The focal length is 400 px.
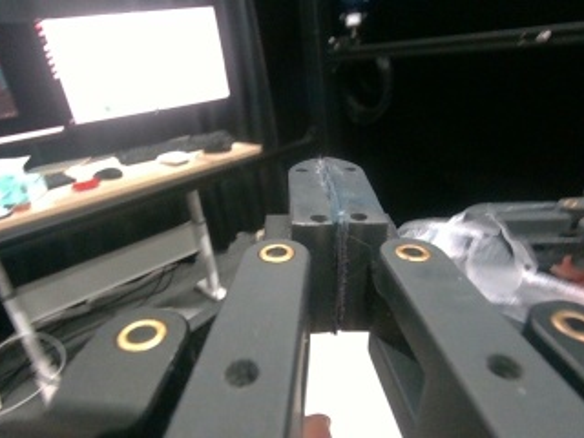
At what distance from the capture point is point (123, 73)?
4.581ft

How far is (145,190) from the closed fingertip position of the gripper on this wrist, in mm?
1083

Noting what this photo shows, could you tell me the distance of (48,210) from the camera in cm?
102.7

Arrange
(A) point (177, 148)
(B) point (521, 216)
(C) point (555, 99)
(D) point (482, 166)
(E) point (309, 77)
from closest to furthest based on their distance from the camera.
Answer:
(B) point (521, 216) < (C) point (555, 99) < (D) point (482, 166) < (E) point (309, 77) < (A) point (177, 148)

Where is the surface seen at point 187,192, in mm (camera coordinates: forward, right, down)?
(1178, -309, -78)

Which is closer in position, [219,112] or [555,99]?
[555,99]

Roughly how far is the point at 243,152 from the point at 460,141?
0.72m

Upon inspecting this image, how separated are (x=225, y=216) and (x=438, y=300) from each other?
2.25 meters

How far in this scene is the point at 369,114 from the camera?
1.40m

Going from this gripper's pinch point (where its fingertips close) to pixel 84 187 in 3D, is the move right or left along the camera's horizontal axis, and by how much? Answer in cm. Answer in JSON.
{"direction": "left", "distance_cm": 60.9}

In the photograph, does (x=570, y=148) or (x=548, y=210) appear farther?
(x=570, y=148)

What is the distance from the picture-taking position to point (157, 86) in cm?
147.2

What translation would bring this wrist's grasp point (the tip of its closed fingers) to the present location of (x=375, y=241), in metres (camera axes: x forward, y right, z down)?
(-0.020, 0.011, 0.010)

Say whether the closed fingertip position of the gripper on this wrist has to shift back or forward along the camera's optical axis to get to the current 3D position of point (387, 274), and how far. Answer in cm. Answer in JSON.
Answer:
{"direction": "back", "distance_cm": 3.2}

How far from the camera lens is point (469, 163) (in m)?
1.21

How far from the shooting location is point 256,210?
7.855 feet

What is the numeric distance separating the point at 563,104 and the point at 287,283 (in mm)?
1169

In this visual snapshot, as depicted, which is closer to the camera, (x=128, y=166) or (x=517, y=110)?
(x=517, y=110)

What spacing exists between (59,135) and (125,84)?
285 millimetres

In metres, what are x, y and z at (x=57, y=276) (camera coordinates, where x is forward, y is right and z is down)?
(1.504, -0.882, 0.217)

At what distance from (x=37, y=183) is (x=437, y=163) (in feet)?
3.99

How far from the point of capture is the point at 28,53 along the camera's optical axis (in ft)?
4.12

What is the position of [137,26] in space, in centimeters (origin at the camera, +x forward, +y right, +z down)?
(137.0, -53.1, -66.3)

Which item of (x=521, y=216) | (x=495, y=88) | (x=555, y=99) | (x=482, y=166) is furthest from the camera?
(x=482, y=166)

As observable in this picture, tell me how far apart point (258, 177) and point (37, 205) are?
1360mm

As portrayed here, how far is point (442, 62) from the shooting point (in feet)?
3.83

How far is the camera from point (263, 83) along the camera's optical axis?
1.55 m
